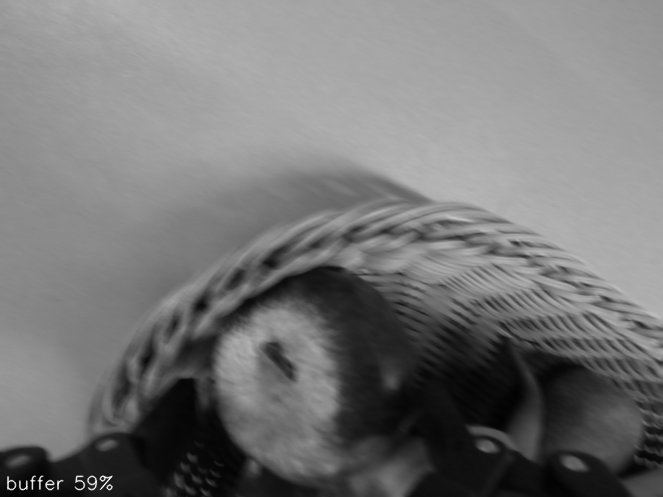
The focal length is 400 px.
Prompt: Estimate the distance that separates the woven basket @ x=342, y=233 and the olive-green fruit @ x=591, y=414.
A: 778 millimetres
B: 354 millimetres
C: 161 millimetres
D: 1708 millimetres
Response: C

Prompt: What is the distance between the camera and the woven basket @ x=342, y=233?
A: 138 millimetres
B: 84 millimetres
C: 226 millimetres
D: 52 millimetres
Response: A

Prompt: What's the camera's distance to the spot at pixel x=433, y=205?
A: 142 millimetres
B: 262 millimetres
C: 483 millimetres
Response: A

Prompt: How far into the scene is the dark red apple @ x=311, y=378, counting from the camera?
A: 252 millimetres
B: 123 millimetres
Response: B

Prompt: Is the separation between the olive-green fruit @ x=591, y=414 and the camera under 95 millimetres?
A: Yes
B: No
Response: B

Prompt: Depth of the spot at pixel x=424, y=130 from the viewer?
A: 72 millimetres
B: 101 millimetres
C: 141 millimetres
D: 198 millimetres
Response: D

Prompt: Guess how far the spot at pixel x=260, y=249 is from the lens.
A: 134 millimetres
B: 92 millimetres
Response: A

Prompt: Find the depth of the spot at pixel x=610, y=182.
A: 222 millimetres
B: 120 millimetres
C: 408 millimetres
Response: A

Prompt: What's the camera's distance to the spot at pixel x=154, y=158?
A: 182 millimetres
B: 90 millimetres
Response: A

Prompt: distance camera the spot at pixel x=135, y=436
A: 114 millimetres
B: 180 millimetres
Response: A

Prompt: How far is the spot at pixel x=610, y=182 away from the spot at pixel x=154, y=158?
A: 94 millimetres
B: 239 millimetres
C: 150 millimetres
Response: B

